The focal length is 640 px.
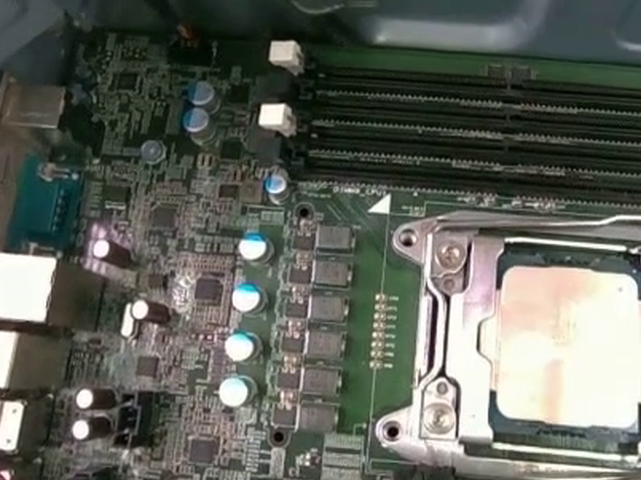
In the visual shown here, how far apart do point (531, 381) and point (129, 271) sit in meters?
0.122

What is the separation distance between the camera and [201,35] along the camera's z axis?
21.2 cm

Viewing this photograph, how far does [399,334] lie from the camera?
182mm

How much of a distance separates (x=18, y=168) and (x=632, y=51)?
18.7 centimetres

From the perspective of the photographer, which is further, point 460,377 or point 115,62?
point 115,62

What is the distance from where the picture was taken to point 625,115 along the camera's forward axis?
18.8cm

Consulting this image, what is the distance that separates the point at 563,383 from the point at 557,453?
19mm

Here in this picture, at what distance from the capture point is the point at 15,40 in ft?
0.521

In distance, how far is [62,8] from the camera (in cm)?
16.3

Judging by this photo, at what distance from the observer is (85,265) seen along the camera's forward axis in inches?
7.75

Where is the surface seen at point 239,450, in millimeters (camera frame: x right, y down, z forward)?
(-23, 60, 181)

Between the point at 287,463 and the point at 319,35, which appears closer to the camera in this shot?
the point at 287,463

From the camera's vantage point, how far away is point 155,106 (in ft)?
0.682

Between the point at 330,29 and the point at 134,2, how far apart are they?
0.059 metres

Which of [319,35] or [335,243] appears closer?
[335,243]

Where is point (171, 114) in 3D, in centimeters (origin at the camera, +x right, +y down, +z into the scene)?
(-4.7, -4.0, 20.7)

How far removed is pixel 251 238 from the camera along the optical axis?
0.607 feet

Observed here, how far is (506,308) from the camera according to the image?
17.4 cm

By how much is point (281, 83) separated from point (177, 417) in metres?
0.100

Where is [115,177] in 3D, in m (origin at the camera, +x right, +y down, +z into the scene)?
(-0.063, -0.019, 0.204)

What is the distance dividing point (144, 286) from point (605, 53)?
159 mm
